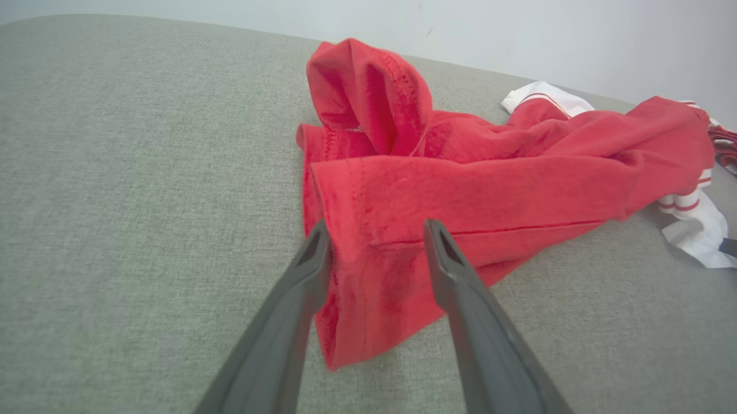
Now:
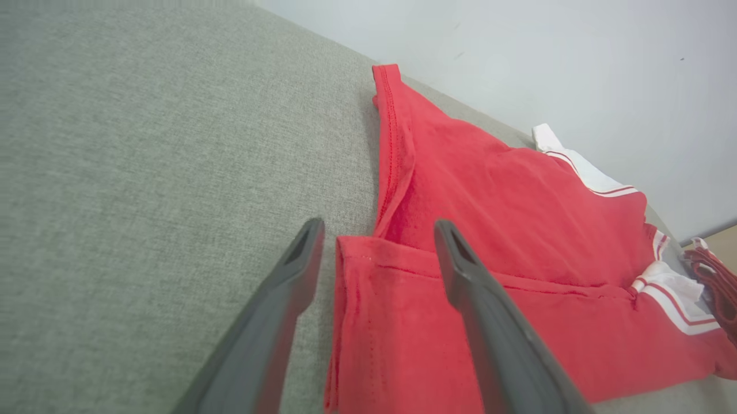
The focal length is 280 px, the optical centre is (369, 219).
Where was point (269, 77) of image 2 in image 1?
[265, 57]
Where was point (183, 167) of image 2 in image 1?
[216, 105]
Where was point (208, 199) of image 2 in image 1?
[235, 118]
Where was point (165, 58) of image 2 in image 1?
[193, 58]
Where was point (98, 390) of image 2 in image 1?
[183, 209]
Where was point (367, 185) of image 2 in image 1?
hidden
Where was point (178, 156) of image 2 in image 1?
[212, 100]
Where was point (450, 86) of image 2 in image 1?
[431, 57]
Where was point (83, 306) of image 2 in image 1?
[169, 172]
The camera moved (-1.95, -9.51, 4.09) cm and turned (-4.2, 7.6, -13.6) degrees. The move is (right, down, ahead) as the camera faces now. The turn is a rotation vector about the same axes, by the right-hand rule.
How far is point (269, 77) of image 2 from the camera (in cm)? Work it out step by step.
Same point in image 1: (265, 57)
Lens distortion: small
Corrected for the turn = (265, 57) rotated by (4.2, -7.6, 13.6) degrees = (263, -8)
Parallax in y = -8 - 77 = -85 px
Pixels from centre = -8 - 219 = -227 px
Depth = (focal length * move down - pixels from centre * move ahead) / parallax = (280 * (-9.51) - (-227) * 4.09) / (-85) = (-2662.8 - (-928.43)) / (-85) = -1734.37 / (-85) = 20.4 cm
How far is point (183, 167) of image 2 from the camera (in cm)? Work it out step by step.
Same point in image 1: (216, 105)
Lens distortion: small
Corrected for the turn = (216, 105) rotated by (4.2, -7.6, 13.6) degrees = (195, 28)
Parallax in y = 28 - 167 = -139 px
Pixels from centre = 28 - 219 = -191 px
Depth = (focal length * move down - pixels from centre * move ahead) / parallax = (280 * (-9.51) - (-191) * 4.09) / (-139) = (-2662.8 - (-781.19)) / (-139) = -1881.61 / (-139) = 13.5 cm
